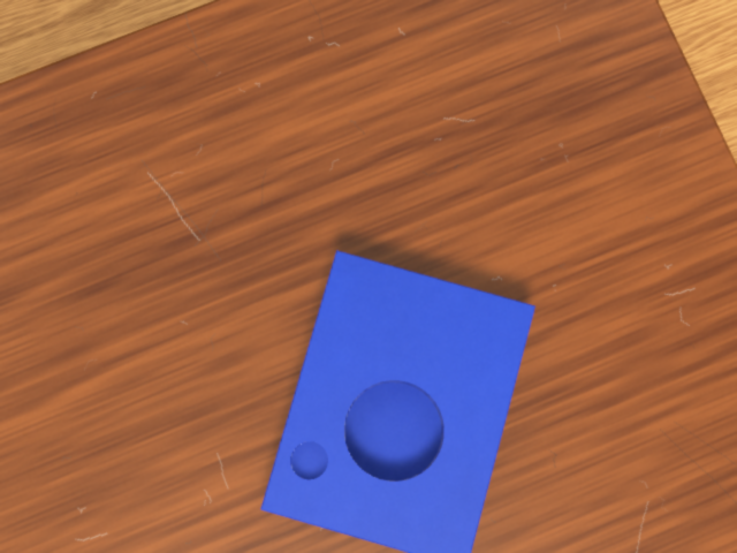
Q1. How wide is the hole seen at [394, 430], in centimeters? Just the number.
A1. 4.1

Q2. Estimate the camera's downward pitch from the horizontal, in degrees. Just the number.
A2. 81

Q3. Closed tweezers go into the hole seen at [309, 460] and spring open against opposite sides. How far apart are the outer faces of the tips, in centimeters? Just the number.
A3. 1.5

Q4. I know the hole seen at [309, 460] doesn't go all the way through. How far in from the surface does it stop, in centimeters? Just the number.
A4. 0.4

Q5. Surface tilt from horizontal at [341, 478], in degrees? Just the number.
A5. 0

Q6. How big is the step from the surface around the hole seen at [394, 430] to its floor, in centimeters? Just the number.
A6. 1.4

